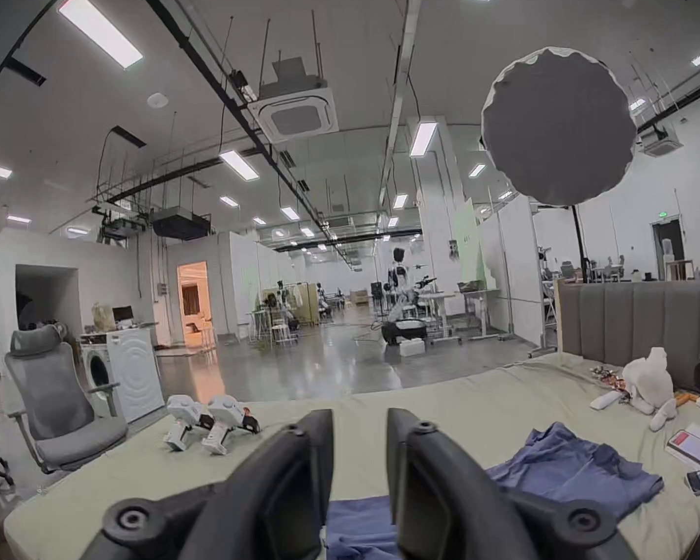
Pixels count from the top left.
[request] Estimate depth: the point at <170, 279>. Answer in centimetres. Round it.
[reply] The point at <170, 279> is at a depth of 690 centimetres.
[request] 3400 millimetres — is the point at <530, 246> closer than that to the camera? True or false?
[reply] True.
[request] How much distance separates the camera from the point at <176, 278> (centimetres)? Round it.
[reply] In this image, the depth of the point at <176, 278> is roughly 690 centimetres.
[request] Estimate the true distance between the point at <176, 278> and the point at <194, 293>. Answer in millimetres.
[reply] A straight line from the point at <176, 278> to the point at <194, 293> would be 711 millimetres long.
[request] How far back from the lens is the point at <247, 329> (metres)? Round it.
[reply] Along the camera's viewing axis, the point at <247, 329> is 6.92 metres out.
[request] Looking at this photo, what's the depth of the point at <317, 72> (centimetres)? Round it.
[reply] Seen from the camera, the point at <317, 72> lies at a depth of 445 centimetres.
